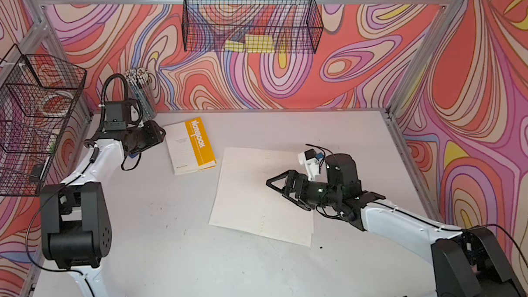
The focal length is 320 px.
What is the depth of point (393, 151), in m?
1.12
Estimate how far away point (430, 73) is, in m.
1.05
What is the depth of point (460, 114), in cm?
90.5
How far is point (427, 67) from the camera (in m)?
1.06
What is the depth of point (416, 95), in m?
1.13
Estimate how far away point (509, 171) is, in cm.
75.1
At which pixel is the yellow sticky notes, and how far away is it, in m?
(250, 43), 0.837 m
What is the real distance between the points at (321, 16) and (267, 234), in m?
0.68
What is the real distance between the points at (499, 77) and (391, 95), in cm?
44.3
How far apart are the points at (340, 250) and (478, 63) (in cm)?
61.9
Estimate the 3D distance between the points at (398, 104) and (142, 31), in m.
0.97
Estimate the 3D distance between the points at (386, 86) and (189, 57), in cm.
73.4
